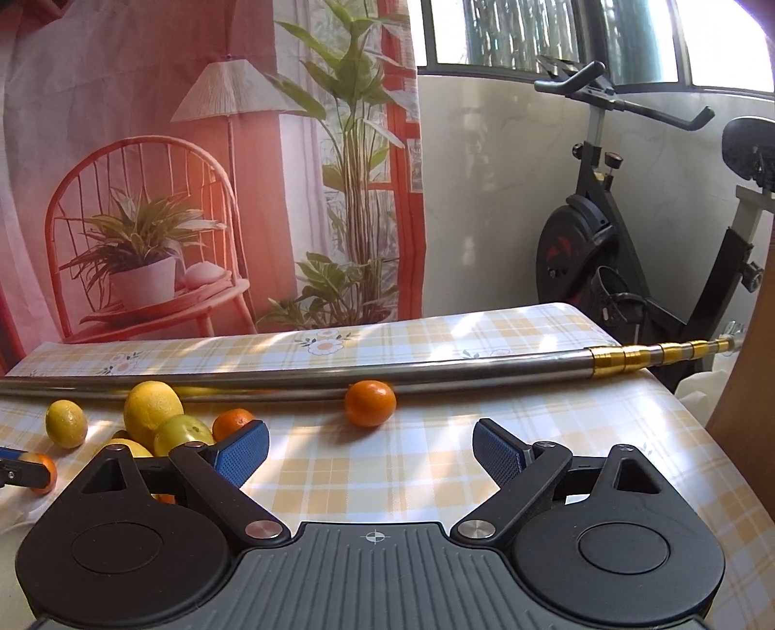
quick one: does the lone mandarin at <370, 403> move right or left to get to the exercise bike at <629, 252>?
right
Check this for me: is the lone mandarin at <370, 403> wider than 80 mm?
no
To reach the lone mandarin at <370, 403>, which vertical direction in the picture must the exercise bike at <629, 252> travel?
down
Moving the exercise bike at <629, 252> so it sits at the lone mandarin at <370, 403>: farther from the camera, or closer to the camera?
closer
